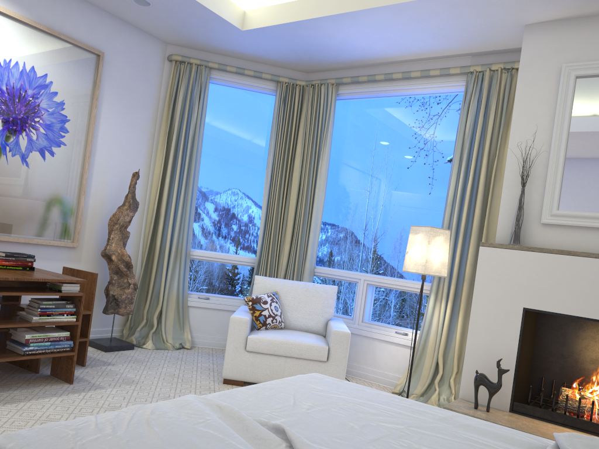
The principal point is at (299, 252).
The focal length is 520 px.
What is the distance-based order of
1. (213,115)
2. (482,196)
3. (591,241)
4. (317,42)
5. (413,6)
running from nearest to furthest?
(591,241)
(413,6)
(482,196)
(317,42)
(213,115)

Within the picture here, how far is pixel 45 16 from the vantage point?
137 inches

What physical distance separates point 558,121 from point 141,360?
313cm

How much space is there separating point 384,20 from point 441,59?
723 mm

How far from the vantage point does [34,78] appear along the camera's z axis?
3.47 metres

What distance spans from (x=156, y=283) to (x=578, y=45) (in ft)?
11.3

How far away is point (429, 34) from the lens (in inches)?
138

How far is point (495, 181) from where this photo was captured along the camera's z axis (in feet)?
11.6

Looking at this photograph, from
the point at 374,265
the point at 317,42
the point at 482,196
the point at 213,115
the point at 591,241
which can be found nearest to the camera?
the point at 591,241

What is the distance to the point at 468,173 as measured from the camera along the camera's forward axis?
3.67m

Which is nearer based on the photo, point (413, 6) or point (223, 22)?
point (413, 6)

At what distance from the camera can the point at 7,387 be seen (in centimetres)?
276

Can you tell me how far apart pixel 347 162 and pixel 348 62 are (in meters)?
0.80

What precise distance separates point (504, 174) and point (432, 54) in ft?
3.91

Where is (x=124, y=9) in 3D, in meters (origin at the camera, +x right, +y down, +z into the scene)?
(-1.27, -1.77, 3.76)

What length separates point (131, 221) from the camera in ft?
13.9

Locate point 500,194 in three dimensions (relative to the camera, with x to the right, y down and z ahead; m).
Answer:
(1.36, -0.39, 3.51)

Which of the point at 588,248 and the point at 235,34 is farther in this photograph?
the point at 235,34

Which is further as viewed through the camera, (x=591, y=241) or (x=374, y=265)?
(x=374, y=265)

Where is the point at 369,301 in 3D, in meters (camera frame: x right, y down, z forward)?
(0.56, 0.39, 4.10)

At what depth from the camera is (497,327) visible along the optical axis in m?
3.06

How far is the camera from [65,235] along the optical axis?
3779 mm

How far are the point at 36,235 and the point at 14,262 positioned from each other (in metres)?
0.70
